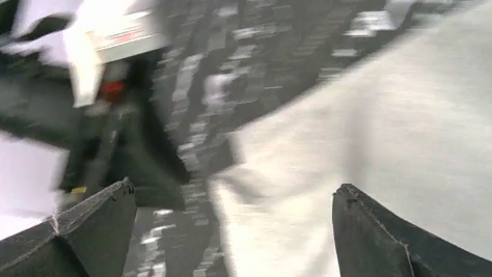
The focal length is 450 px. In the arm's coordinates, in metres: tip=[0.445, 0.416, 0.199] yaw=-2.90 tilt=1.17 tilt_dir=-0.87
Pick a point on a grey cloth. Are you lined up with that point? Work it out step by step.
Grey cloth: pixel (465, 123)
Going straight down, the gripper lands at: (451, 186)
Error right in the picture ~ 0.010 m
Error up in the picture ~ 0.038 m
Picture right, in the arm's axes = (cos(yaw), sin(yaw)) = (cos(-2.90), sin(-2.90)) = (-0.971, -0.239)
Picture up, in the arm's axes = (-sin(yaw), cos(yaw)) = (0.239, -0.971)
Move = error right * picture right + error up * picture up = 0.010 * (-0.971, -0.239) + 0.038 * (0.239, -0.971) = (-0.001, -0.039) m
Target = tip + move = (0.445, 0.416) + (-0.001, -0.039) = (0.444, 0.377) m
Length of the move = sqrt((-0.001)**2 + (-0.039)**2) = 0.039 m
Lined up (within 0.02 m)? 0.039 >= 0.02, so no
